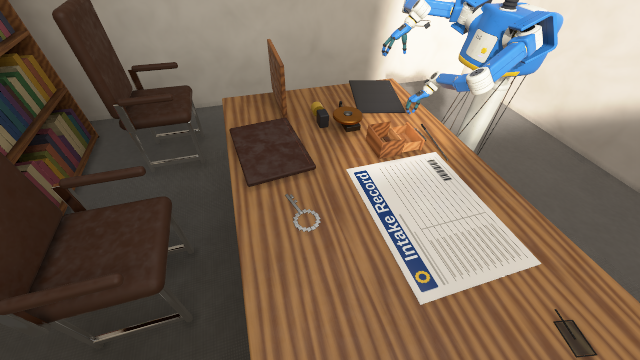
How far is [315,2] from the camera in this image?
284.6cm

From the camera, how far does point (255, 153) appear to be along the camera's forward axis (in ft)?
4.768

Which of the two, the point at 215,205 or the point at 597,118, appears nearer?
the point at 215,205

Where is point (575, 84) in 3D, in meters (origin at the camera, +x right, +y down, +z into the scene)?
(2.589, -0.968, 2.742)

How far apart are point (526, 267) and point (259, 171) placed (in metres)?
1.210

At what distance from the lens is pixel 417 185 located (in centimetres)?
135.4

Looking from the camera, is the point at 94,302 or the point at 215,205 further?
the point at 215,205

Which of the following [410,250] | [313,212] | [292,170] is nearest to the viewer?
[410,250]

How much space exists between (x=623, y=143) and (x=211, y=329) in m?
3.722

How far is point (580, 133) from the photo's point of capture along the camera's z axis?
9.125 ft

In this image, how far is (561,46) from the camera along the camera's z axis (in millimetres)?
2795

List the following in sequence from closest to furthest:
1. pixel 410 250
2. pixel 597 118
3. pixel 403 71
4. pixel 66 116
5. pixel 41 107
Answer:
pixel 410 250
pixel 41 107
pixel 66 116
pixel 597 118
pixel 403 71

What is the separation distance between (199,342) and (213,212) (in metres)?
0.928

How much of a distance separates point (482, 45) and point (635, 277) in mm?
1942

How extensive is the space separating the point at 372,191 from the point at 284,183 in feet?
1.424

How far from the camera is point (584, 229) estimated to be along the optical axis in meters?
2.135

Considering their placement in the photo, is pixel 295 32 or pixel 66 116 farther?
pixel 295 32

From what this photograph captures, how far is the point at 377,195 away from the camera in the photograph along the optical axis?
4.261 feet

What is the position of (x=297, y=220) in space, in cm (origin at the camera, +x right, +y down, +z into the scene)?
(-9.9, 17.8, 118.7)

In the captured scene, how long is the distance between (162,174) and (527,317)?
8.723 feet

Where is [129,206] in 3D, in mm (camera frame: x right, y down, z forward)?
(-1032, 144, 1466)

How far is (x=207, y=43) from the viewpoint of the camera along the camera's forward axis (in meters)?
2.809

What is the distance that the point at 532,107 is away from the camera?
319.0cm
